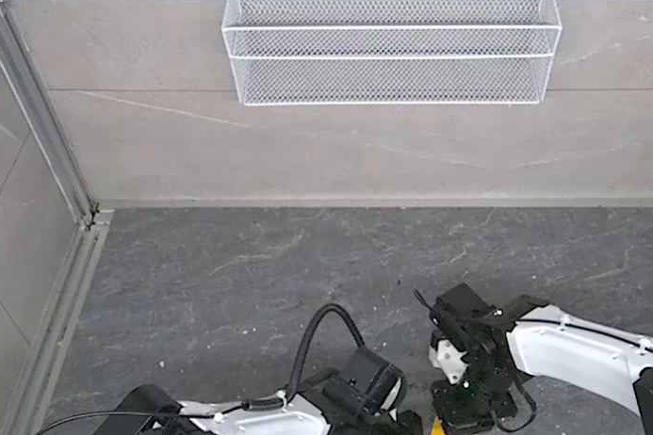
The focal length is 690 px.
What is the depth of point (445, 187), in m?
1.250
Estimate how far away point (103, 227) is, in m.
1.228
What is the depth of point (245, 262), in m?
1.152
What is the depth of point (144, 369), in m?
1.020
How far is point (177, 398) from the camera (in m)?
0.991
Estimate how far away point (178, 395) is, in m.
0.992
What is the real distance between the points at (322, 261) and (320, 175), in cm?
16.9
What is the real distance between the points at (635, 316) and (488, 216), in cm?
30.5
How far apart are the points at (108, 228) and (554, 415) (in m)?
0.816
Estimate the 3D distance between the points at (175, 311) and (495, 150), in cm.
59.8
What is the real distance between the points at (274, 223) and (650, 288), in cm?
64.5
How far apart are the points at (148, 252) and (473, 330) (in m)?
0.652
